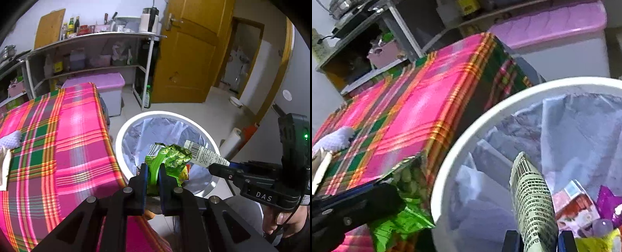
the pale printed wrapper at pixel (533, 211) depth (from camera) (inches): 4.4
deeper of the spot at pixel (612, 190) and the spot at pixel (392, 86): spot at pixel (392, 86)
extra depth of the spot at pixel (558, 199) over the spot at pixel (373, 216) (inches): 5.7
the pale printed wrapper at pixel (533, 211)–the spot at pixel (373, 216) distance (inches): 3.8
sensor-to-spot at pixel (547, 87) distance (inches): 11.1
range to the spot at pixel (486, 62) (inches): 16.8
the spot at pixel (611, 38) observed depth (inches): 47.5
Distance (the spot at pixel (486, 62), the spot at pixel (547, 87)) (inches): 6.6
